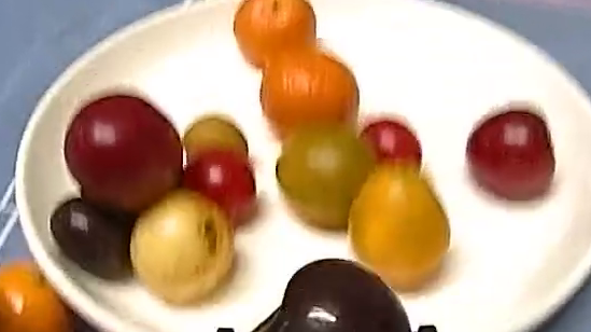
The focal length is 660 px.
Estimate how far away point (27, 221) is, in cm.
22.7
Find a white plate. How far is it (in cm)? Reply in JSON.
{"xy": [437, 67], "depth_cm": 34.3}
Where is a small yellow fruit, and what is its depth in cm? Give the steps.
Pixel: (402, 232)
Edges: (368, 176), (427, 280)
Size in pixels = √((427 − 368)² + (280 − 176)²) = 120 px
Actual size ≈ 4.2 cm
Distance from the camera = focal length × actual size / size in pixels = 660 × 4.2 / 120 = 23.1 cm
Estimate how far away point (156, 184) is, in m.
0.221
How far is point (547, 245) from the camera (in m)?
0.251
